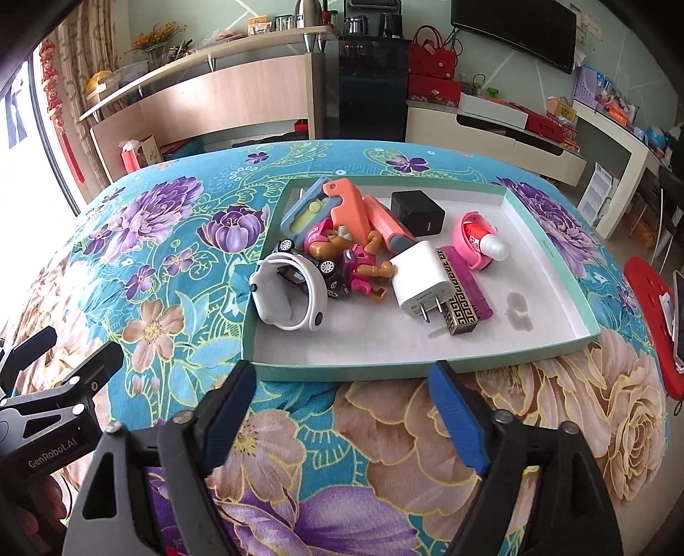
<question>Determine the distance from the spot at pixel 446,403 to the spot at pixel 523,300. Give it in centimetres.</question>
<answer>17.5 cm</answer>
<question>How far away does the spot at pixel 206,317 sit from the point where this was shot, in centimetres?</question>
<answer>20.4 cm</answer>
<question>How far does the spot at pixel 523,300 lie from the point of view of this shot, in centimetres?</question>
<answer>20.2 cm</answer>
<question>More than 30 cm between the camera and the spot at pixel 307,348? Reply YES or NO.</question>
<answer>NO</answer>
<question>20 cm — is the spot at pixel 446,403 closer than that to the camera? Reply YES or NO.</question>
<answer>YES</answer>
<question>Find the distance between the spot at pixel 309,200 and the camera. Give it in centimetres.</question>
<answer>23.2 cm</answer>
